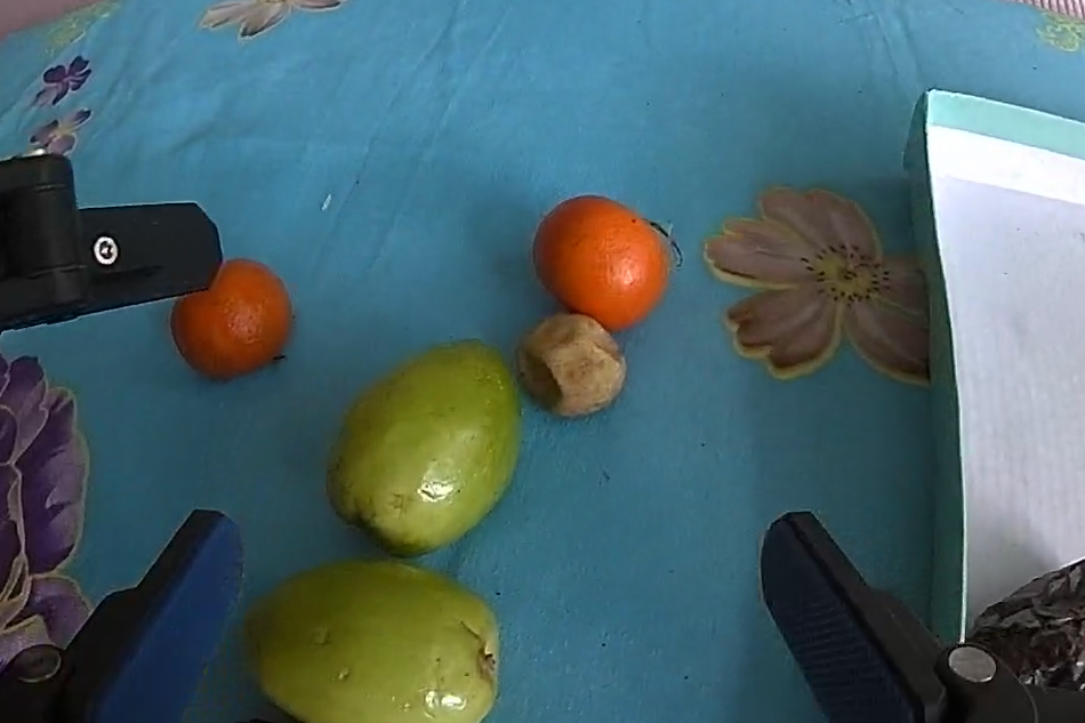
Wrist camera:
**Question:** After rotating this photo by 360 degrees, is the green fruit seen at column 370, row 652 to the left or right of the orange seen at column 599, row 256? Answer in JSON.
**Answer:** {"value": "left"}

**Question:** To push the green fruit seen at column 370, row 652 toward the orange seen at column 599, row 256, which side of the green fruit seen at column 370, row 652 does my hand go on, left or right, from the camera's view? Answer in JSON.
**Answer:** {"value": "left"}

